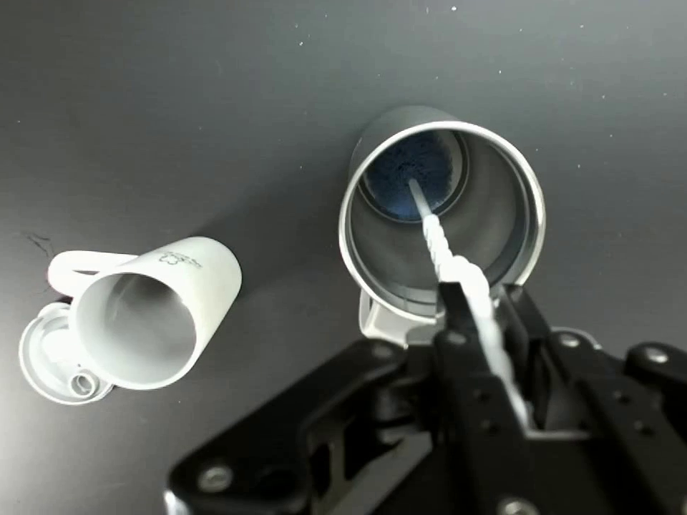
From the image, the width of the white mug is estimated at 109mm.
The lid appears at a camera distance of 471mm.
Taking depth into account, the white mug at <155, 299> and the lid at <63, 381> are 131mm apart.
